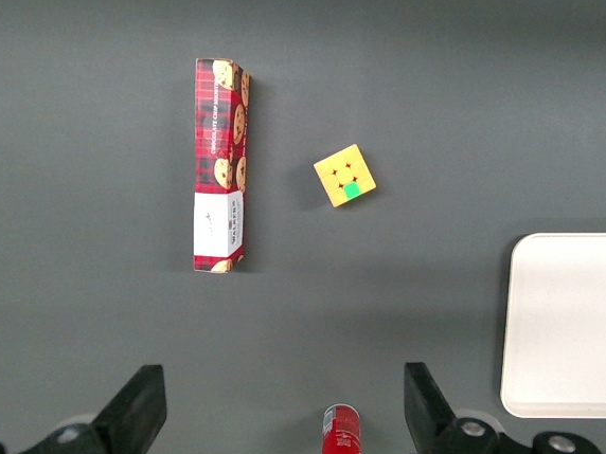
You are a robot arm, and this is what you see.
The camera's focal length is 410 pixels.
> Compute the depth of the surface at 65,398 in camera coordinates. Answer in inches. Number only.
23.3
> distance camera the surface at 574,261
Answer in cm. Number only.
54.0
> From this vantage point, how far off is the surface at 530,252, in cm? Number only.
53.8
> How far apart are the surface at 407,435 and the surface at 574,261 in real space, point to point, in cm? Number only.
33.4
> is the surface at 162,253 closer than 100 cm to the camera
Yes
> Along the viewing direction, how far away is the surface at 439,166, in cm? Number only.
52.9
